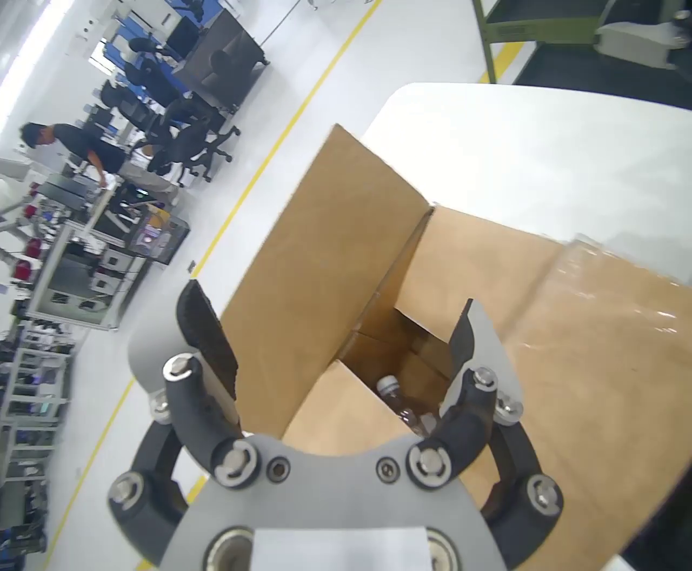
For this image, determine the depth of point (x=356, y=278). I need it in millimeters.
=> 263 millimeters.
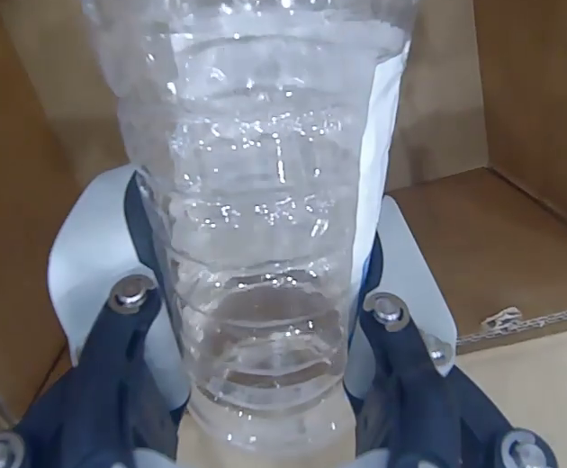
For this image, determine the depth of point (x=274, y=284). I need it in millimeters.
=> 102 millimeters.
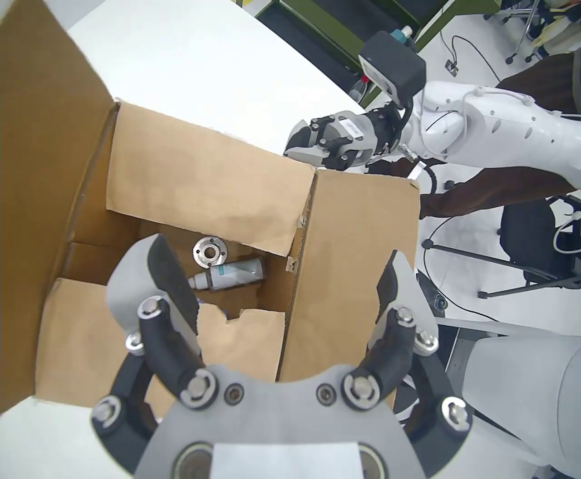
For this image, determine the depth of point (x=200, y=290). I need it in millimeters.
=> 359 millimeters.
